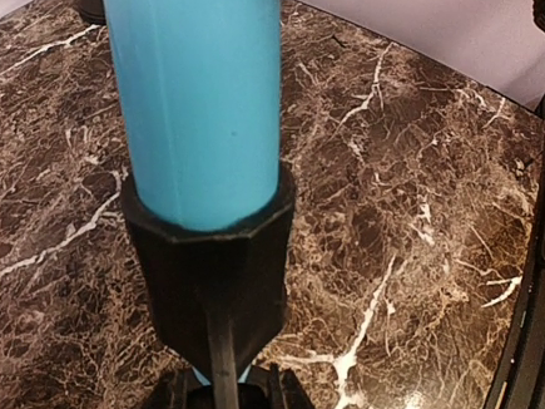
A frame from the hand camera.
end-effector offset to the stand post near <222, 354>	2 mm to the left, 13 mm up, 1 mm forward
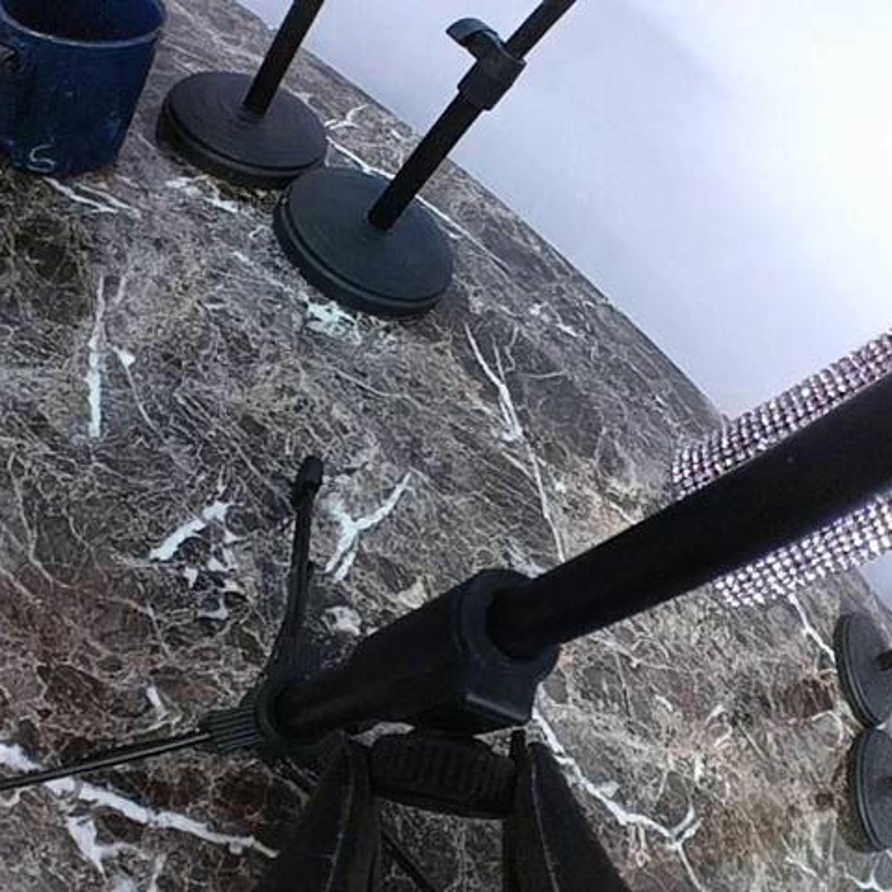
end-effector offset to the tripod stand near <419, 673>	3 mm to the left, 19 mm up, 4 mm forward
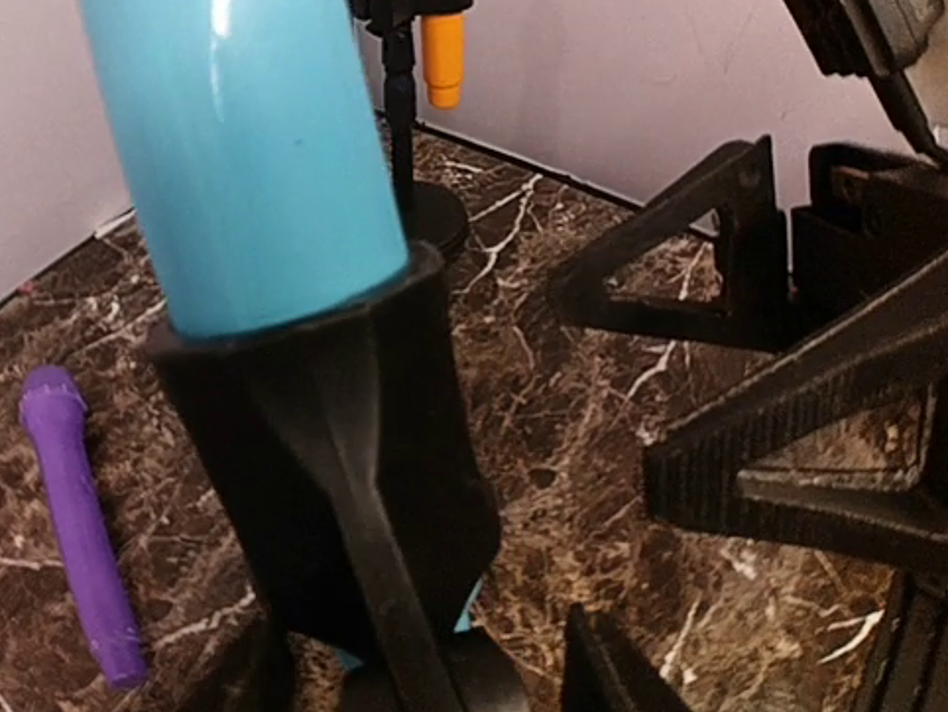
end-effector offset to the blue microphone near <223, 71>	24 mm to the left, 80 mm up, 11 mm forward
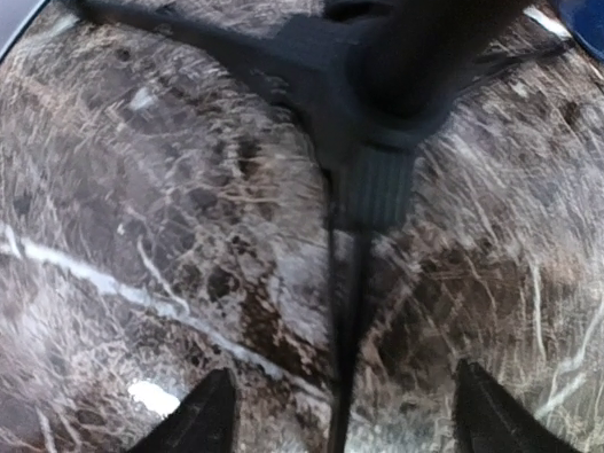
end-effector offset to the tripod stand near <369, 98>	3 mm to the right, 73 mm up, 2 mm forward
